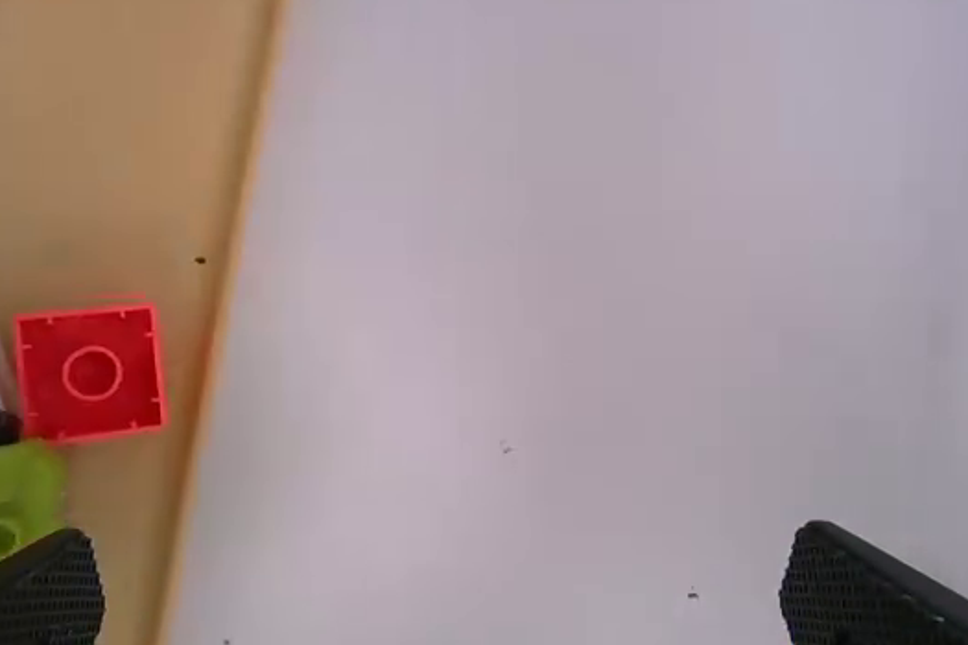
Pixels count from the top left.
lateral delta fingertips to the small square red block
left by 8.7 cm
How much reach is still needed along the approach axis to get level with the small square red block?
approx. 8.0 cm
